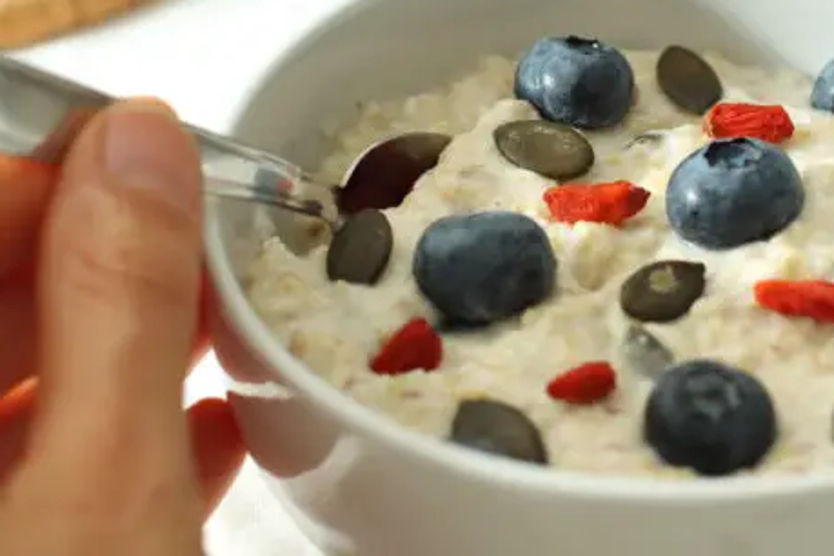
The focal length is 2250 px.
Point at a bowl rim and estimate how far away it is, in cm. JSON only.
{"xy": [693, 487], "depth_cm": 24.8}
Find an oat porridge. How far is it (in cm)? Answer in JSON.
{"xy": [684, 269], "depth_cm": 29.5}
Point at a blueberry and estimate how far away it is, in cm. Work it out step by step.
Pixel: (733, 193)
Opposite edges: (665, 208), (802, 180)
Size in pixels = √((802 − 665)² + (208 − 180)²) = 140 px
Actual size ≈ 1.8 cm
Depth = focal length × actual size / size in pixels = 2250 × 1.8 / 140 = 28.9 cm
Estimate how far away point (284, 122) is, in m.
0.317
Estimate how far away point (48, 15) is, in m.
0.416
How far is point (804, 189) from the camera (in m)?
0.309
